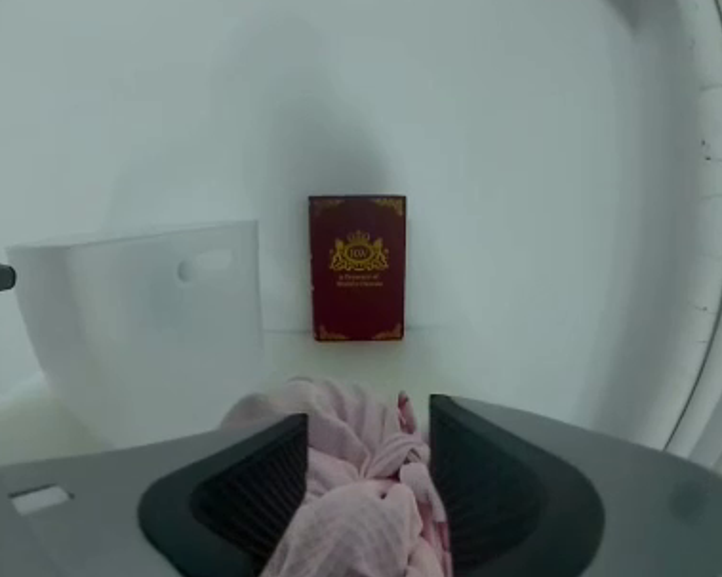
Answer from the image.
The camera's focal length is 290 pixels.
- The dark red book at pixel 361,265 — depth?
- about 51.2 centimetres
- how far away is point 583,263 from the camera in this shot
- about 55.5 centimetres
- Give me the depth of point 505,143.
- about 48.5 centimetres
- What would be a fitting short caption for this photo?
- Gripper holding pink cloth near a red book
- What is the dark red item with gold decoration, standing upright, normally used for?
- Reading
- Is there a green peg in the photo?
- No, there isn't one
